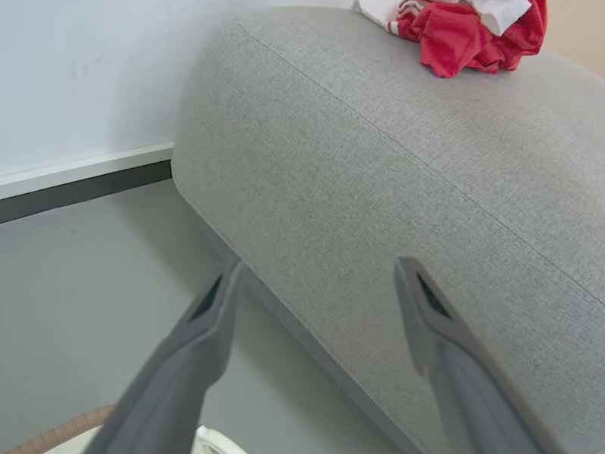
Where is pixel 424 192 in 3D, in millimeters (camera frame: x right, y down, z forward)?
(97, -28, 295)

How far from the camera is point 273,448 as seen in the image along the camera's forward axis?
41.7 centimetres

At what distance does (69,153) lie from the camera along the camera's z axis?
0.52 meters

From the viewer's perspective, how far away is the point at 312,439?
0.43 m

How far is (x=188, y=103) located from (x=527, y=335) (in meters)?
0.40

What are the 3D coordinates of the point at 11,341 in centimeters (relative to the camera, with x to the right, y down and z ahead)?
(-32.8, 12.9, 40.9)

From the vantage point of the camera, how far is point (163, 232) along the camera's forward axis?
0.59 metres

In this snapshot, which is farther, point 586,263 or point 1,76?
point 1,76

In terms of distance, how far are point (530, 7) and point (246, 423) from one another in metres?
0.53

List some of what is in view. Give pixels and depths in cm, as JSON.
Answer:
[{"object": "seat", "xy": [431, 177], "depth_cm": 29.7}]

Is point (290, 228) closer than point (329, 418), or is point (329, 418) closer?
point (290, 228)

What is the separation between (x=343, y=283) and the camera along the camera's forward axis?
0.35 metres

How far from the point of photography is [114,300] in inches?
19.09

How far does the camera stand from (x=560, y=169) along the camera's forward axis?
313 mm

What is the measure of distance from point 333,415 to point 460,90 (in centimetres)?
40.4

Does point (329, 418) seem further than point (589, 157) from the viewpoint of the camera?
Yes

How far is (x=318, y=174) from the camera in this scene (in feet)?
1.10

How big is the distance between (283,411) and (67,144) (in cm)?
45.7
